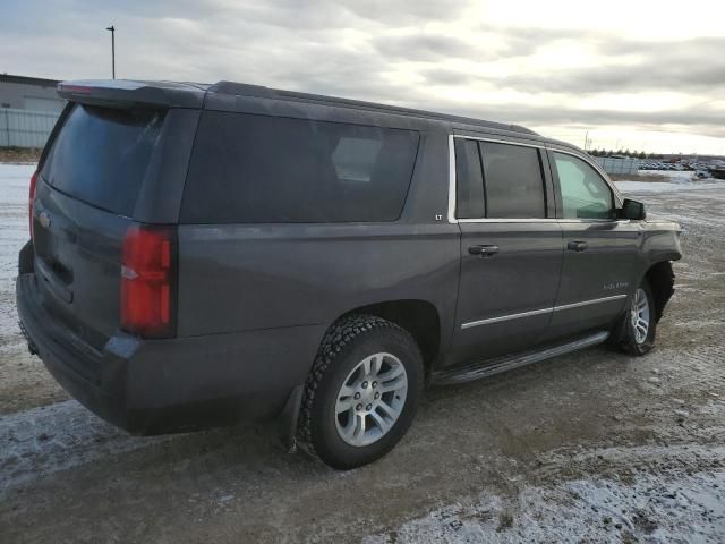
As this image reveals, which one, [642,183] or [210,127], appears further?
[642,183]

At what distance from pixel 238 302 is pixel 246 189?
490mm

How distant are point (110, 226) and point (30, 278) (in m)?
1.29

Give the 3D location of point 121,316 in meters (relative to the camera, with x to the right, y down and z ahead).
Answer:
(-0.98, 0.18, 2.51)

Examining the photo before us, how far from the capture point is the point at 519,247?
3.90 meters

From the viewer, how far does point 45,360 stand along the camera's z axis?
2.98m

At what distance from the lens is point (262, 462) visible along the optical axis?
10.9ft

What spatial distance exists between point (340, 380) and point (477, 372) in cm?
114

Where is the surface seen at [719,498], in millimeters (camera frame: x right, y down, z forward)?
(1852, 1171, 3184)

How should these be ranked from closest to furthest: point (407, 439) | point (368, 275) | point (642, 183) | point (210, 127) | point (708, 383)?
point (210, 127) → point (368, 275) → point (407, 439) → point (708, 383) → point (642, 183)

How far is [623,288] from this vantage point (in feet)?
16.4

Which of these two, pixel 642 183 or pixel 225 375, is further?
pixel 642 183

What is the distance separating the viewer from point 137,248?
7.95 ft

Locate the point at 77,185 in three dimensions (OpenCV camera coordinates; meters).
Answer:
(-1.37, -0.42, 2.95)

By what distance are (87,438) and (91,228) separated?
4.56 feet

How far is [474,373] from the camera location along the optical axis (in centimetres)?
382

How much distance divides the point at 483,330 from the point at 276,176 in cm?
173

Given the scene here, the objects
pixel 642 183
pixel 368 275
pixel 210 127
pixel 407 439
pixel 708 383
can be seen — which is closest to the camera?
pixel 210 127

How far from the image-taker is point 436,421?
13.0 ft

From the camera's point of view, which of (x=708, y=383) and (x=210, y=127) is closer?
(x=210, y=127)

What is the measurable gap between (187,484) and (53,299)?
3.72 ft

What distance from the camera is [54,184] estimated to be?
3199mm

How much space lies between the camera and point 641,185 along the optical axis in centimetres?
3359
